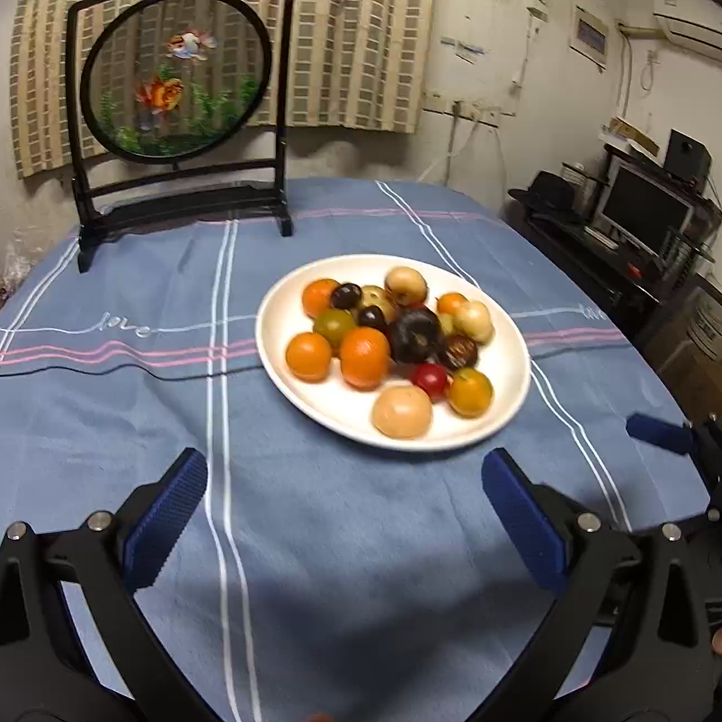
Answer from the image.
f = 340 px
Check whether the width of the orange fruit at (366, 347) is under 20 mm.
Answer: no
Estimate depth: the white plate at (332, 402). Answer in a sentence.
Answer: It's roughly 271 mm from the lens.
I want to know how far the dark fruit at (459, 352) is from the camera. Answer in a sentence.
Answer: The depth is 296 mm.
